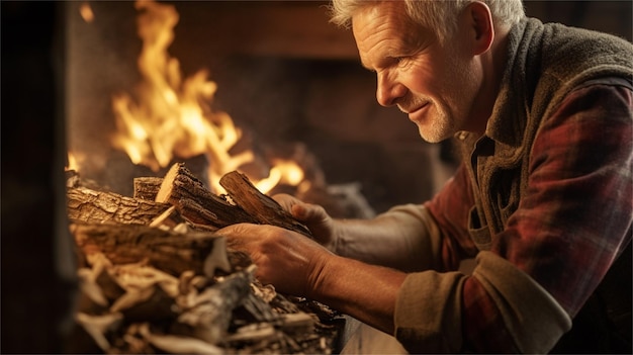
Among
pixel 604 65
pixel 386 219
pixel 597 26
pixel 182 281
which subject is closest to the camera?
pixel 182 281

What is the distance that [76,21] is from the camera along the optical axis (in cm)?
414

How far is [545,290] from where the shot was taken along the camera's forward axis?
1798 millimetres

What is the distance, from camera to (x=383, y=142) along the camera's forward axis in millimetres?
5453

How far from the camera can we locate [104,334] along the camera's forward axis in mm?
1505

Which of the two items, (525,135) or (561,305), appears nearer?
(561,305)

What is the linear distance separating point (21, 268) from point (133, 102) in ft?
9.58

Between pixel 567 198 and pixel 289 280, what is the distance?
80cm

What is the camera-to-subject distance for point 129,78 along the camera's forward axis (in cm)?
432

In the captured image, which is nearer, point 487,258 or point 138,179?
point 487,258

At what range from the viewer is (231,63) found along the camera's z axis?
5004 mm

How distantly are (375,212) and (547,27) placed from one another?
2.48 m

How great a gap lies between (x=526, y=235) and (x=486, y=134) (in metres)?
0.53

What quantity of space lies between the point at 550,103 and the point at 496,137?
0.73ft

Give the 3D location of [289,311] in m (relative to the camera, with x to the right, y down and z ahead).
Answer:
(-0.07, 0.37, 1.94)

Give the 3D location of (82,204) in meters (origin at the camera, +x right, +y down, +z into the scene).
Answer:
(-0.72, 0.08, 2.18)

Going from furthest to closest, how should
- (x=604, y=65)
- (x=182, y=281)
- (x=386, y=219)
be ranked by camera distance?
(x=386, y=219) > (x=604, y=65) > (x=182, y=281)

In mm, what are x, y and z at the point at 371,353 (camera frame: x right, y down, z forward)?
(173, 552, 2227)

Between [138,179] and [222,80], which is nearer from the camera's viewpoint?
[138,179]

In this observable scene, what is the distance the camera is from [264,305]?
179 centimetres

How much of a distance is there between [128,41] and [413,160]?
7.13 ft

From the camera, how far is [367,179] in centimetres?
531

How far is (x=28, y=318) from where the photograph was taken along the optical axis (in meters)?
1.33
